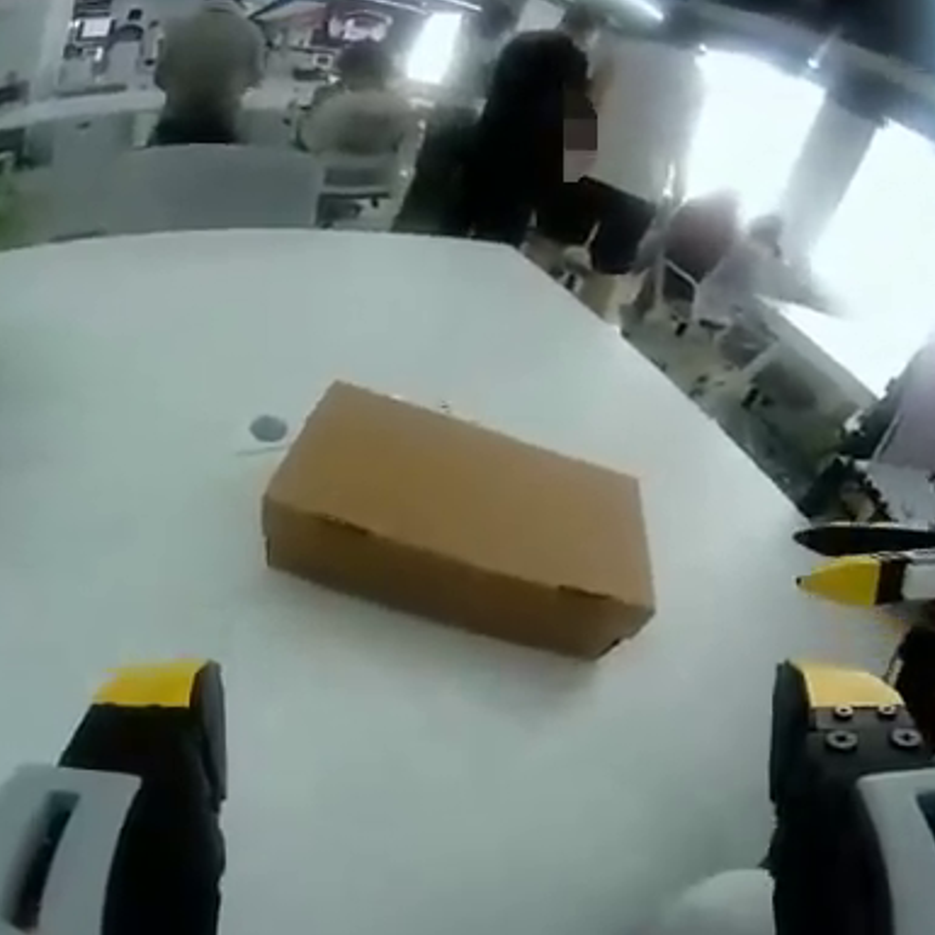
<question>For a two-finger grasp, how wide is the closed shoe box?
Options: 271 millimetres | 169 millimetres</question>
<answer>169 millimetres</answer>
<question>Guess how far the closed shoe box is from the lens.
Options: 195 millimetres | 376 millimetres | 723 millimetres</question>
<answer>376 millimetres</answer>
